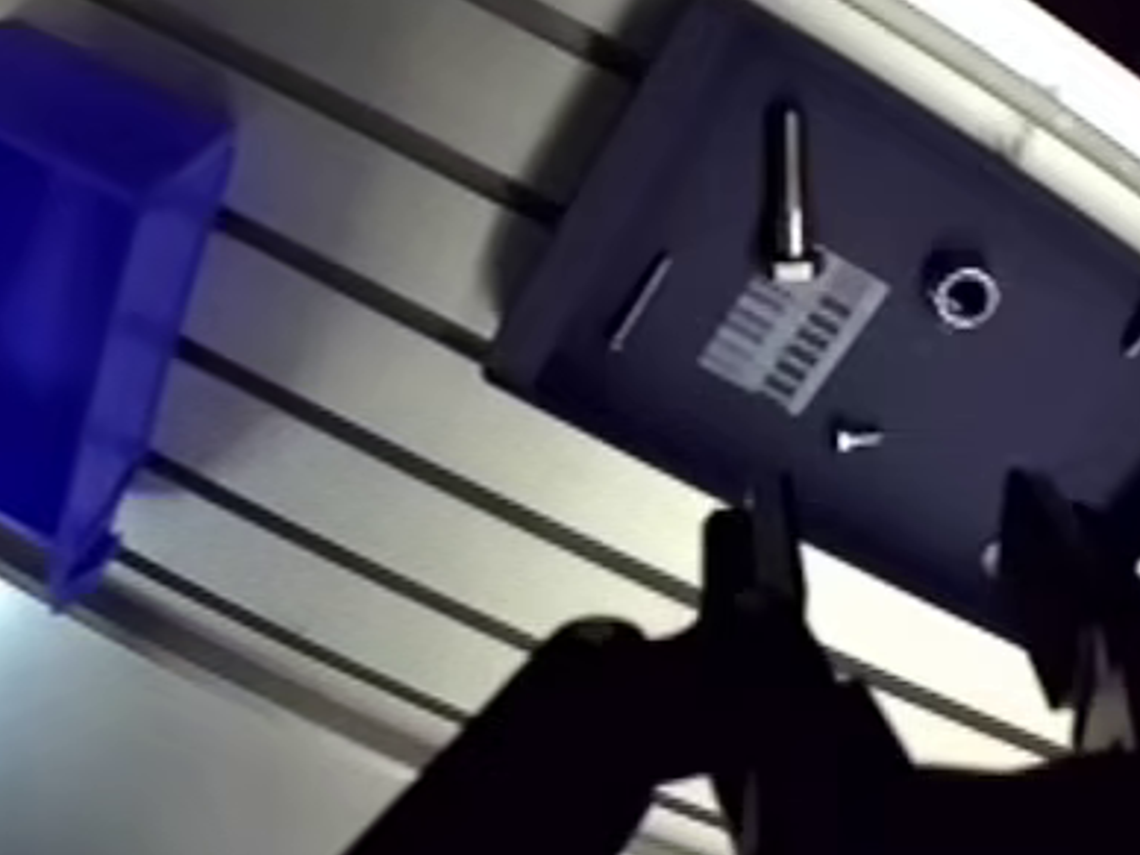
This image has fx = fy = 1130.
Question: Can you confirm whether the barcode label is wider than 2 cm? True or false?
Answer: True.

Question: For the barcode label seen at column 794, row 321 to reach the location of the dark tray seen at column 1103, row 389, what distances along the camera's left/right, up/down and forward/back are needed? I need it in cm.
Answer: 10.0 cm right, 2.0 cm down and 1.0 cm forward.

